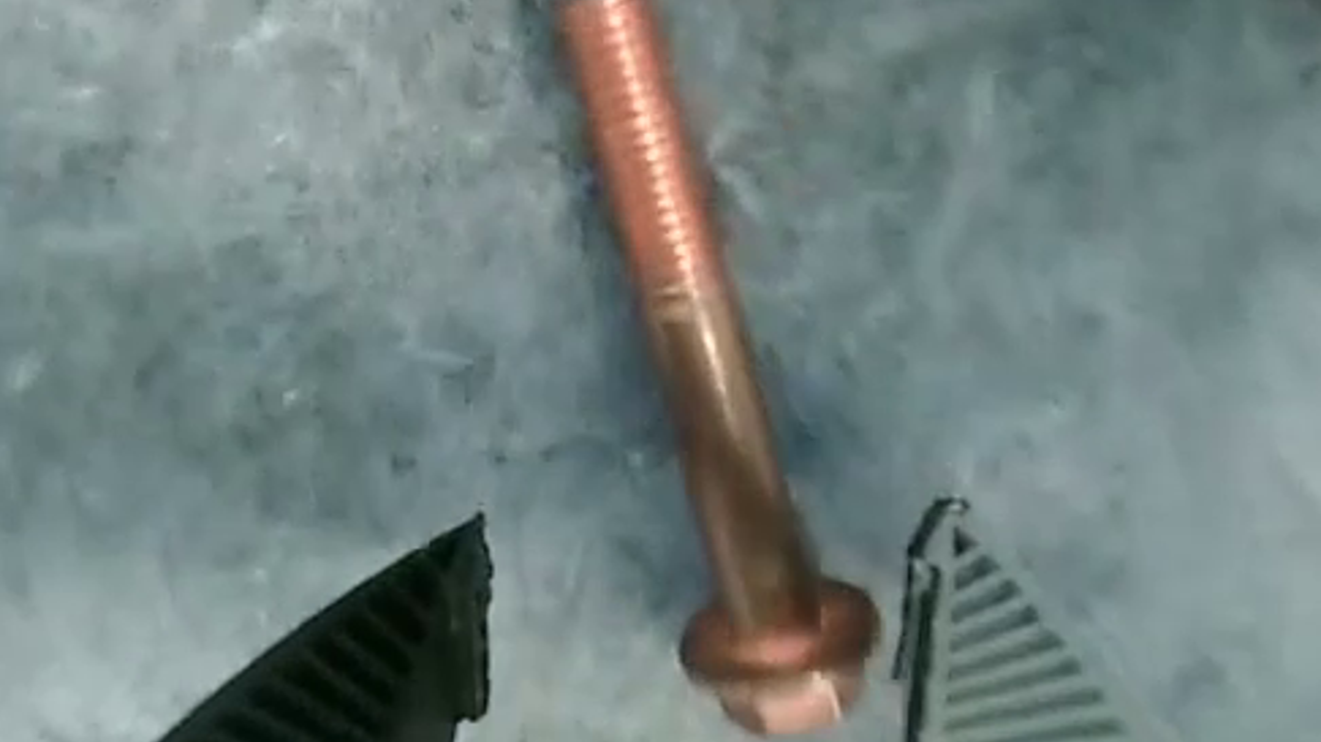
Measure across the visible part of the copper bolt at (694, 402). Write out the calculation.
Physical size ≈ 7.3 cm
Edges: (558, 28), (813, 728)
Size in pixels = √((813 - 558)² + (728 - 28)²) = 745 px
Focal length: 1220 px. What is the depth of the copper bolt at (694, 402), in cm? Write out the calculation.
Distance = focal length × physical size / size in pixels = 1220 × 7.3 / 745 = 12.0 cm
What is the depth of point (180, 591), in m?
0.14
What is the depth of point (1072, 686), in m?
0.10
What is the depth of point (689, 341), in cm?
11.7
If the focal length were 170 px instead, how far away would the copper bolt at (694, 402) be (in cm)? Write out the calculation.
Distance = focal length × physical size / size in pixels = 170 × 7.3 / 745 = 1.7 cm
